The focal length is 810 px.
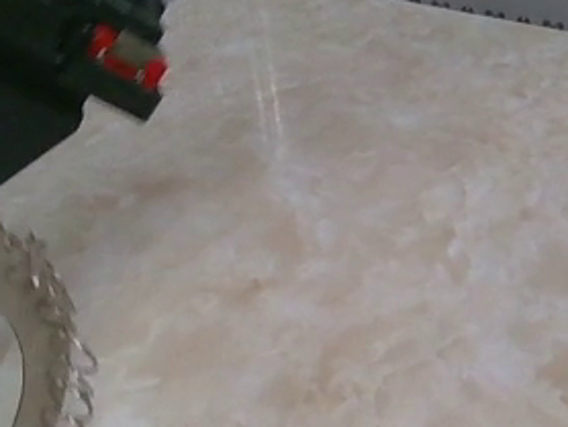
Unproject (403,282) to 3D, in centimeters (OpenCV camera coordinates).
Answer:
(6.6, 3.9, 44.1)

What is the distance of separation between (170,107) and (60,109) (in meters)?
0.432

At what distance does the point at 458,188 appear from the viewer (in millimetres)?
506

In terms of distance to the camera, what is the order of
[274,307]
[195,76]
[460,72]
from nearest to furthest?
[274,307]
[460,72]
[195,76]

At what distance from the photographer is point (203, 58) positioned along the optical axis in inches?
27.84

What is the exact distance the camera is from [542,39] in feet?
2.169

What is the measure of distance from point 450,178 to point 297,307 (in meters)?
0.148

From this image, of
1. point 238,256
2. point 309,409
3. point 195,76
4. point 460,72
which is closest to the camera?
point 309,409

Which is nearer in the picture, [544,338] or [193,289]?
[544,338]

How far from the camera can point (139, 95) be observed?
0.197 metres

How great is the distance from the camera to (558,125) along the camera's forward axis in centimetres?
55.2

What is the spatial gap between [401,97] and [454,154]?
91 mm

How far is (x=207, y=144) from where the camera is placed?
588 millimetres

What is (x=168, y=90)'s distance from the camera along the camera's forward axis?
0.666m

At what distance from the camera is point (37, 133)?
21.5 centimetres

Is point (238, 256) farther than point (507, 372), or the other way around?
point (238, 256)

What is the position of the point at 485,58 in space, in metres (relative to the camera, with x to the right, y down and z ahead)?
(0.161, -0.123, 0.646)

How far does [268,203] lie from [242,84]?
6.70 inches

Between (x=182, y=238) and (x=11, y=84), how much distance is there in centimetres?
29.6

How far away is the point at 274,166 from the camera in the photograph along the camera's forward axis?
55.3 cm

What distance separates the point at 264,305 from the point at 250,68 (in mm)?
295

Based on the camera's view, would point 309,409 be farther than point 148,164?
No

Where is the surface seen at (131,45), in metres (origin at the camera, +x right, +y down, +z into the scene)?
(-0.034, -0.038, 0.191)
